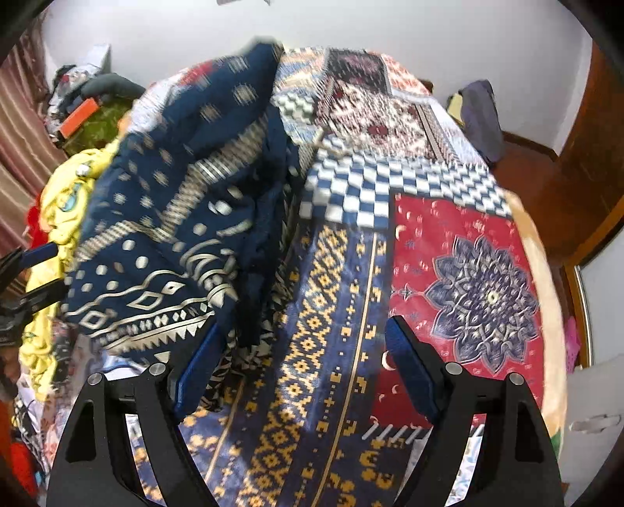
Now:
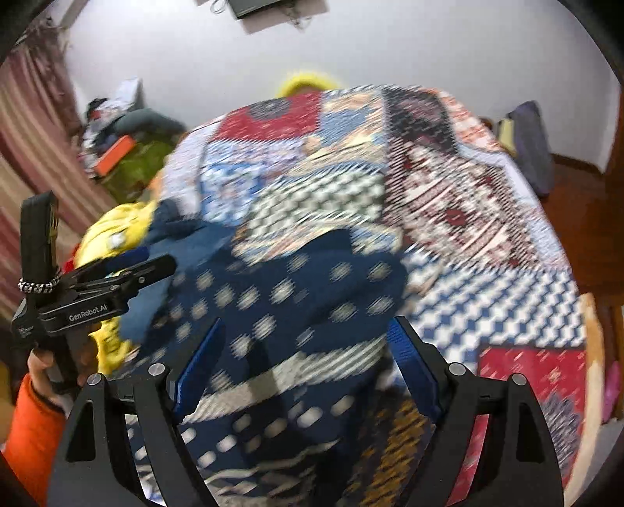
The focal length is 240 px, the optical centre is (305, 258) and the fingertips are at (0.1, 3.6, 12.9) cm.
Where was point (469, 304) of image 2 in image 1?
[381, 167]
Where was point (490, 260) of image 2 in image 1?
[406, 154]
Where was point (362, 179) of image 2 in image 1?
[296, 99]
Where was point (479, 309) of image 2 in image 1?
[391, 171]
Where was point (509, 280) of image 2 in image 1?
[424, 163]
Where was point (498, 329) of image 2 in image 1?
[411, 184]
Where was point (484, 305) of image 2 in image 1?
[396, 169]
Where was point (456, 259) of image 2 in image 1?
[372, 148]
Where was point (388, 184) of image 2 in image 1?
[318, 104]
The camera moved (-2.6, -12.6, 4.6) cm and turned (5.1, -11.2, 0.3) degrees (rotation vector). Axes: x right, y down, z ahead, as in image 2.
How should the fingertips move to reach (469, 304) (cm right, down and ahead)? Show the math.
Same point in image 1: (381, 167)
Lens distortion: too large to triangulate
Depth ~ 18.8 cm
Right of the camera ~ 15.8 cm
Down from the camera ~ 4.4 cm
From the fingertips = (right, down, depth) - fingertips = (15.8, 4.4, 18.8) - (0.1, 3.6, 12.9) = (15.7, 0.8, 5.9) cm
If I closed now, would that point be between the fingertips? no
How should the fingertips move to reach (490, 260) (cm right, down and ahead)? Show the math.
Same point in image 1: (406, 154)
Lens distortion: too large to triangulate
Depth ~ 23.0 cm
Right of the camera ~ 22.7 cm
Down from the camera ~ 0.2 cm
From the fingertips = (right, down, depth) - fingertips = (22.7, 0.2, 23.0) - (0.1, 3.6, 12.9) = (22.6, -3.4, 10.1) cm
If I closed now, would that point be between the fingertips? no
